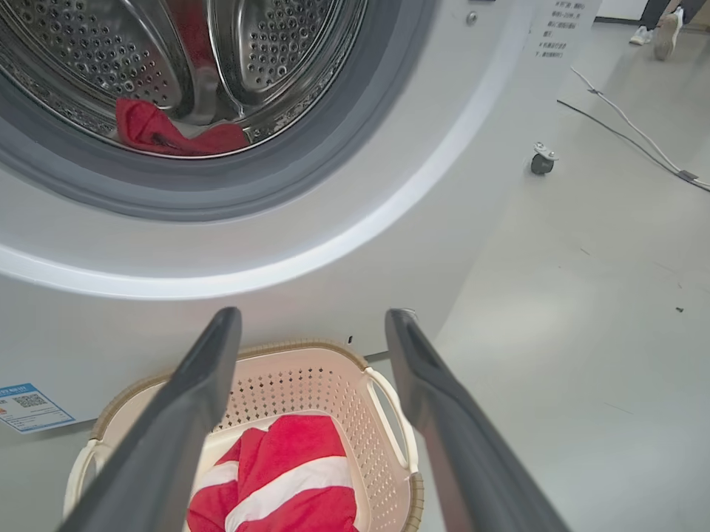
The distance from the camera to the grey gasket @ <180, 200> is 26.2 centimetres.
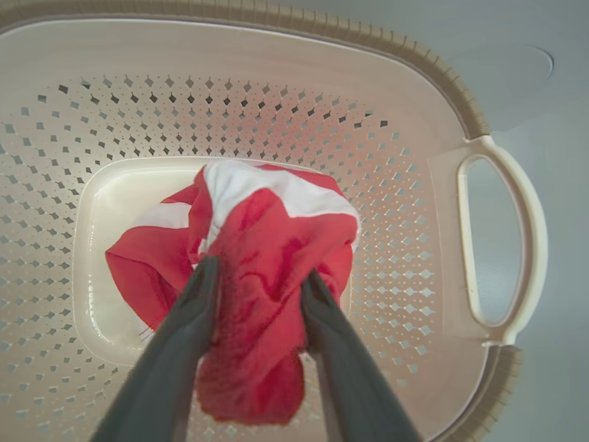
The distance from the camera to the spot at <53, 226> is 19.4 centimetres.
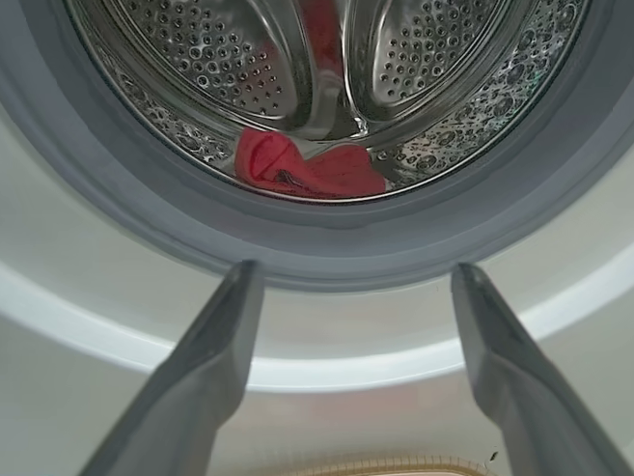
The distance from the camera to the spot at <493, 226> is 25.4 centimetres.
